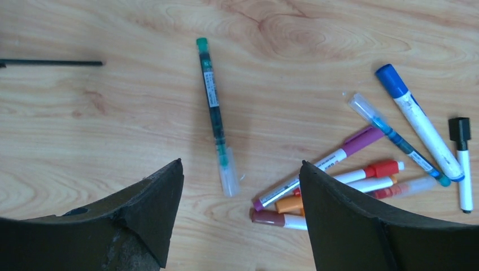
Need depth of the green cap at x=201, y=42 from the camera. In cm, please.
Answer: That's 20.8 centimeters.
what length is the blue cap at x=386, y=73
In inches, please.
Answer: Estimated 1.3 inches.
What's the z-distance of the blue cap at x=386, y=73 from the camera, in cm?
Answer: Somewhere near 22.5 centimeters.
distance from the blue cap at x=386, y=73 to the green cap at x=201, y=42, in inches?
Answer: About 6.7 inches, straight-line.
